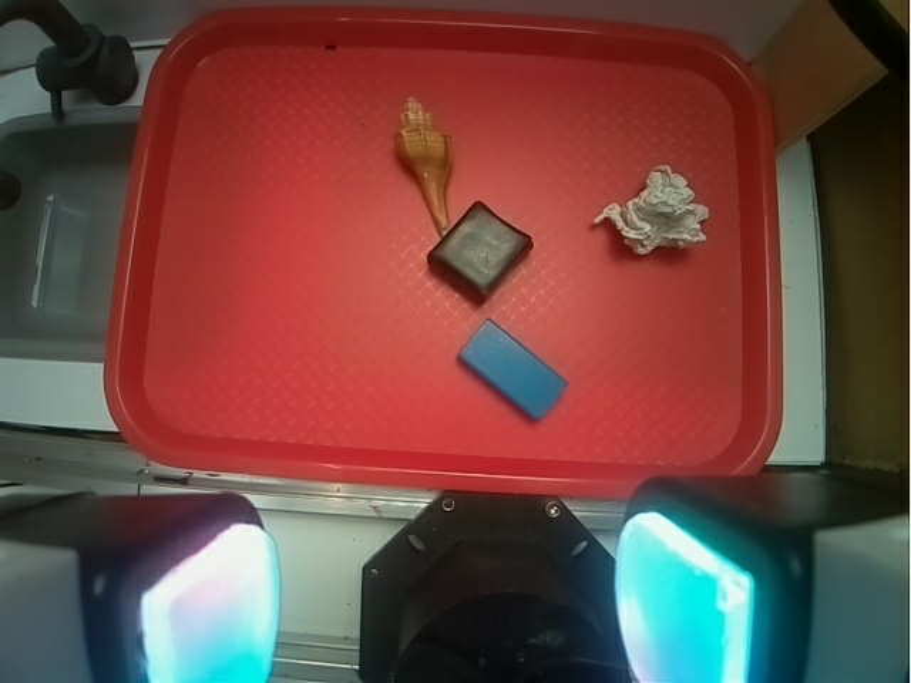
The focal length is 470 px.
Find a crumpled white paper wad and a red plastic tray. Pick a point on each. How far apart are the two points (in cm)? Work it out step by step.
Crumpled white paper wad: at (656, 212), depth ≈ 28.5 cm
Red plastic tray: at (285, 370), depth ≈ 29.7 cm
Gap across the image ≈ 25.2 cm
Depth gap = 29.7 − 28.5 = 1.2 cm
Straight-line distance = √(gap across the image² + depth gap²) = √(25.2² + 1.2²) = 25.2 cm
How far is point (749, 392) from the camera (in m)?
0.287
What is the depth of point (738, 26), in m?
0.288
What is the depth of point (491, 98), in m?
0.310
